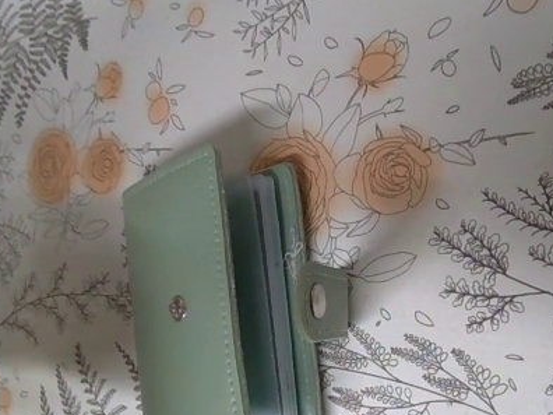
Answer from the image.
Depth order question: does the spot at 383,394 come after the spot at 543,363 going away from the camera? Yes
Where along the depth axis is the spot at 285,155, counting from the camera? 205 millimetres
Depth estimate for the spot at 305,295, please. 146 millimetres
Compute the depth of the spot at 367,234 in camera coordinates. 183 millimetres
